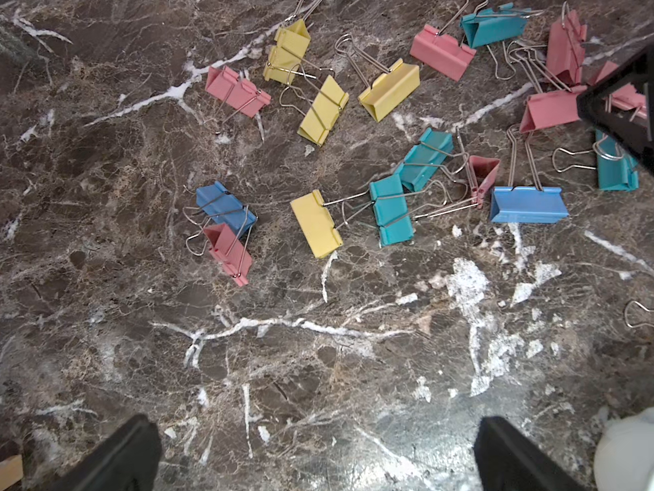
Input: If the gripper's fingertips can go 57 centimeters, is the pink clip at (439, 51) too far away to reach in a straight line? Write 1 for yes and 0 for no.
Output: 0
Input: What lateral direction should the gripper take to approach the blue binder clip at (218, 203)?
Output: left
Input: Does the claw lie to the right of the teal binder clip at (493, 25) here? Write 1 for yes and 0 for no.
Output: 0
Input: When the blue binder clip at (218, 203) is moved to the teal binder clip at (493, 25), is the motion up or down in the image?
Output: up
